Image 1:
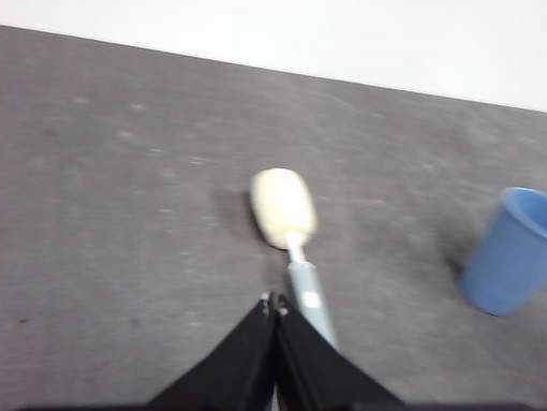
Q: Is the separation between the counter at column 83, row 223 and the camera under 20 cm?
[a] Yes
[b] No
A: b
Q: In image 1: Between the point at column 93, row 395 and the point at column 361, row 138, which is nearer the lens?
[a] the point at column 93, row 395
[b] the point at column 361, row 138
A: a
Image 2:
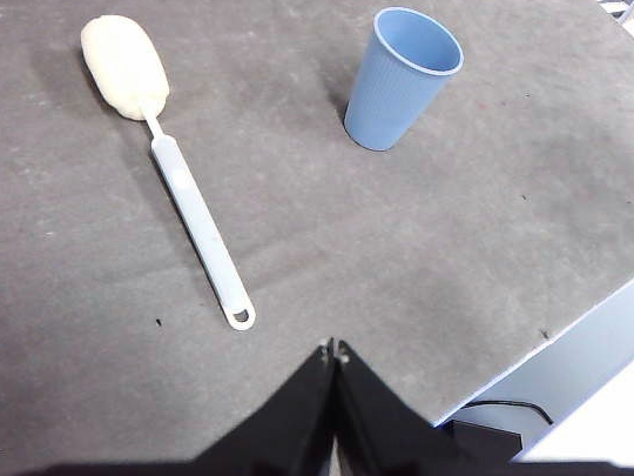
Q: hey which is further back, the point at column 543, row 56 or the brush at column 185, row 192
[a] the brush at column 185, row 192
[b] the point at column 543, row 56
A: b
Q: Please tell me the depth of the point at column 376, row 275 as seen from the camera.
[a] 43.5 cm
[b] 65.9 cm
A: a
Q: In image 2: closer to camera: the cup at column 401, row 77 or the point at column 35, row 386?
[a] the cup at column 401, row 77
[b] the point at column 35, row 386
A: b
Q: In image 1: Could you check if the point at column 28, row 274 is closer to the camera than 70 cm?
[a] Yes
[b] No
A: a
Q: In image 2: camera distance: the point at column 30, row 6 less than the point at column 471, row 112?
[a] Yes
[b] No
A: a
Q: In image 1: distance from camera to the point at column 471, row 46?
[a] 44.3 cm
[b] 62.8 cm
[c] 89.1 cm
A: c
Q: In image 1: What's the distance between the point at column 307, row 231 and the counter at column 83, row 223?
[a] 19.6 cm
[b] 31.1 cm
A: a
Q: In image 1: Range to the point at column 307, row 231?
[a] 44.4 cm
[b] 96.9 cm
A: a
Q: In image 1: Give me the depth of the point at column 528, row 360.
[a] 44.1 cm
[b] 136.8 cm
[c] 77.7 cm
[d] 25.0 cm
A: a
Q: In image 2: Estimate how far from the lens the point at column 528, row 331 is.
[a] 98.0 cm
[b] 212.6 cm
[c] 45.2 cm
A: c
